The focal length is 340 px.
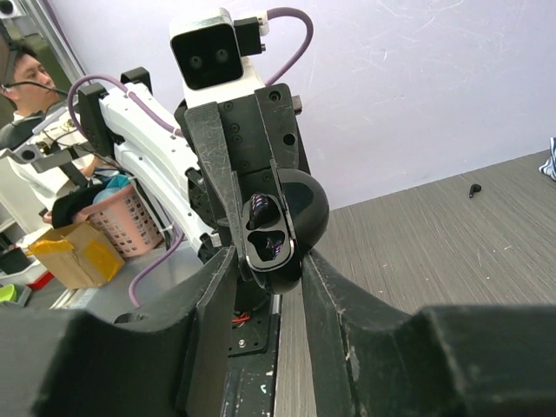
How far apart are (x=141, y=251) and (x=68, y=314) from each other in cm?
88.1

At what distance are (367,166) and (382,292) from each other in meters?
0.333

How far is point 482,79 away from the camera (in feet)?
2.096

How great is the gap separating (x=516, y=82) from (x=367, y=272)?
473 mm

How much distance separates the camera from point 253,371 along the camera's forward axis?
44.1 cm

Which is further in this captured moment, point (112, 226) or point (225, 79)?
point (112, 226)

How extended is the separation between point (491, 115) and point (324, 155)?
0.335 metres

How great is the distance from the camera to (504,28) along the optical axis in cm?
59.6

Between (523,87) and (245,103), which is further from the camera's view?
(523,87)

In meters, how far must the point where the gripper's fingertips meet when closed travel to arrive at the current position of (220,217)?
0.084

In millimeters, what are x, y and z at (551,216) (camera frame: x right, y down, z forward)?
(401, 6, 487)

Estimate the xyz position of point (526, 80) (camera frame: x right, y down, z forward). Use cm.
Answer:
(47.6, -24.8, 63.4)

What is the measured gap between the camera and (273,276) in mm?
137

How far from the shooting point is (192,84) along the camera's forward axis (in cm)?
23.6

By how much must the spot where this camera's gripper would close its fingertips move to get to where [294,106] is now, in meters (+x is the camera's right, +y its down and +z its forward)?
(0.016, -0.089, 0.079)

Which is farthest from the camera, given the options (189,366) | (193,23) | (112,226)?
(112,226)

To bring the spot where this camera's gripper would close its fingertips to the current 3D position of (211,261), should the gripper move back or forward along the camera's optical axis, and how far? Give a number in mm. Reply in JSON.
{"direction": "back", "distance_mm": 29}

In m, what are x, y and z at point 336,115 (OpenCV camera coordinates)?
(0.128, -0.196, 0.687)

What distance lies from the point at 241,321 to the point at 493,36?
660mm

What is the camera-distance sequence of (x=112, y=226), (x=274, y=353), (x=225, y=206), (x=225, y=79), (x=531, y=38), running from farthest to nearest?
(x=112, y=226), (x=531, y=38), (x=274, y=353), (x=225, y=79), (x=225, y=206)

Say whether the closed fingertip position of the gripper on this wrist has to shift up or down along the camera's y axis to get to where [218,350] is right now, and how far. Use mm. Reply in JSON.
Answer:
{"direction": "down", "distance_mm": 21}

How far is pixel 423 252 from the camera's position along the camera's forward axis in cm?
52.1

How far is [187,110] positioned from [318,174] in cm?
55.6

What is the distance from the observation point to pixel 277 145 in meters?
0.204

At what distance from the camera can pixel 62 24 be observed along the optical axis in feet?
2.089

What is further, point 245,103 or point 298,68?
point 298,68

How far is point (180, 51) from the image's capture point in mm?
217
